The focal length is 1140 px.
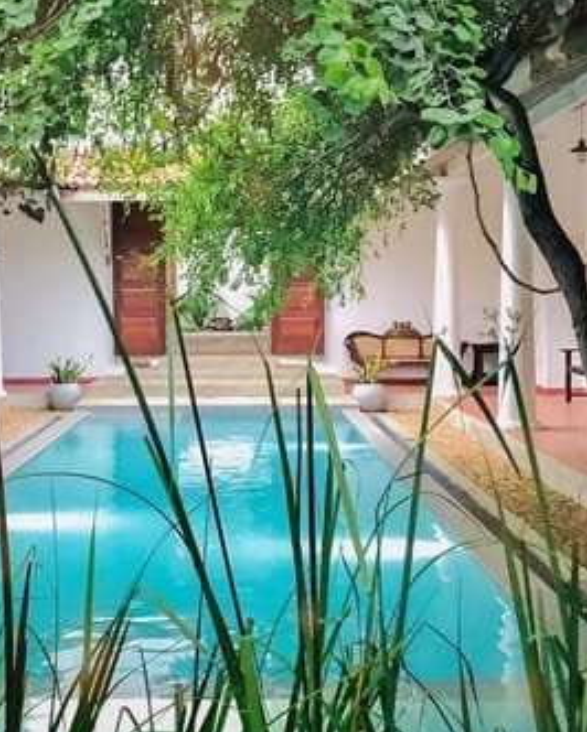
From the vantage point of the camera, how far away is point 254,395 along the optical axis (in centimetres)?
1617

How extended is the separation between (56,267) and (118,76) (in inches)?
522

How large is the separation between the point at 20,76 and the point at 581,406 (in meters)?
11.0

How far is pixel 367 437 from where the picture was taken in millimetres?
12185

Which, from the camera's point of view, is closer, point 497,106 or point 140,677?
point 140,677

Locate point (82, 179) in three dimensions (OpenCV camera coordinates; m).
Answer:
(-2.82, -2.50, 14.96)

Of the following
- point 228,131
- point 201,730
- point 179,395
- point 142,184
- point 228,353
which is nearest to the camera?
point 201,730

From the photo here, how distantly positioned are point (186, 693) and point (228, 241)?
6536 mm

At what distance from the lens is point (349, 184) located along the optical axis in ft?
23.8

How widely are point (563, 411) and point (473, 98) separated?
10135 mm

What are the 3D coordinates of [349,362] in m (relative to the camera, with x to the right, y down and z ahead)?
(0.87, -0.06, 17.87)

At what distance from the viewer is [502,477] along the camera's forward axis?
927 cm

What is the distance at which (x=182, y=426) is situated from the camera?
14452mm

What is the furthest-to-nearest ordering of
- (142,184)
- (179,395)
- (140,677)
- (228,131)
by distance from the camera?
(179,395), (142,184), (228,131), (140,677)

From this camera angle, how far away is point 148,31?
4325mm

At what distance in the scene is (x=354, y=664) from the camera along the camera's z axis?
128cm

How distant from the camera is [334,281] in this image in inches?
328

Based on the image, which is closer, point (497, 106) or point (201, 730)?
point (201, 730)

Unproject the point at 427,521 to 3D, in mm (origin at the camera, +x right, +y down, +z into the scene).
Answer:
(895, 1048, 7817)

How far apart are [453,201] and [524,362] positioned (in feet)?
15.3

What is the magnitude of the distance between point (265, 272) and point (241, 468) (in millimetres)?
2997

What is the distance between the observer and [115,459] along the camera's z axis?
11129mm

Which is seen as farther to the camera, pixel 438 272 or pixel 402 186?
pixel 438 272
